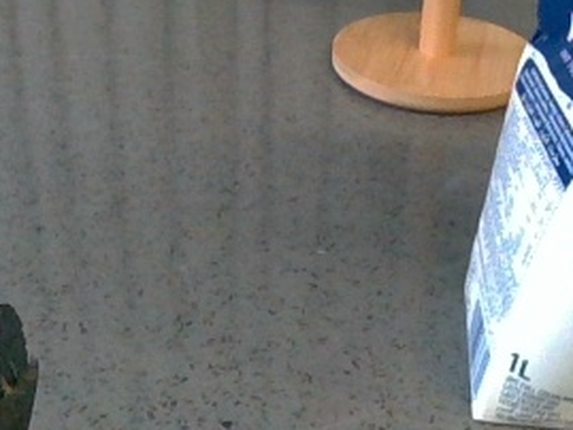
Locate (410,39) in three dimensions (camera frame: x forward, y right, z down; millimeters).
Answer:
(526, 77, -110)

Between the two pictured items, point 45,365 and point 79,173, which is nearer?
point 45,365

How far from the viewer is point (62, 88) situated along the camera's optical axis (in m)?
0.492

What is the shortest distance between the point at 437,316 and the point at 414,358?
27 millimetres

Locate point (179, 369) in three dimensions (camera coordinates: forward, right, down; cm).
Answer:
(30.9, -3.8, 5.4)

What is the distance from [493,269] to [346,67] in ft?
0.753

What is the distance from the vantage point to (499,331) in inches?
10.89

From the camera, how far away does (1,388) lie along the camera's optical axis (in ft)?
0.296

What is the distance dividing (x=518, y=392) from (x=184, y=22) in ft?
1.277

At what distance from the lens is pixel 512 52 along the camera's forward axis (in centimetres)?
51.6

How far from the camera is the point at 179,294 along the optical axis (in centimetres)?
34.3

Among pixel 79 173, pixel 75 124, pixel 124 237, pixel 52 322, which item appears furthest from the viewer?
pixel 75 124

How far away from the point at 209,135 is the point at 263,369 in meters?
0.173

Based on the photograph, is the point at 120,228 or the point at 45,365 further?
the point at 120,228

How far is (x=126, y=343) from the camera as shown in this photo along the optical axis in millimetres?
319

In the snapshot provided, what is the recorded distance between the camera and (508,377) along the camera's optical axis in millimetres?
275

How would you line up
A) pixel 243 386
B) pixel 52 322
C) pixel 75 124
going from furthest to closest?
pixel 75 124 > pixel 52 322 > pixel 243 386

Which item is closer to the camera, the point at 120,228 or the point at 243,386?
the point at 243,386

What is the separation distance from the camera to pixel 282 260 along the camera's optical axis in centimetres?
36.3

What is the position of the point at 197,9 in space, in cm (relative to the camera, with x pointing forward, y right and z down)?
(60.3, -6.4, -14.8)

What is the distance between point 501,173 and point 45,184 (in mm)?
219

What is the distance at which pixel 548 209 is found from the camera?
0.247 meters

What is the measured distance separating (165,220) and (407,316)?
0.391 feet
